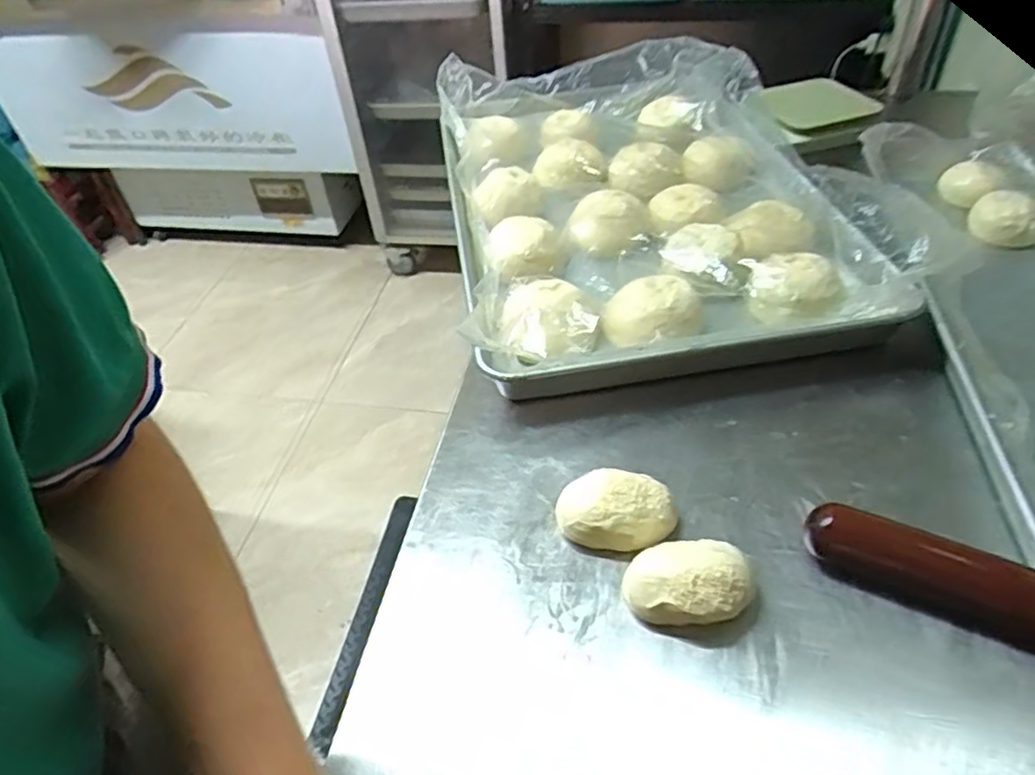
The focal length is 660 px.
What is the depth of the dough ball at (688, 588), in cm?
42.9
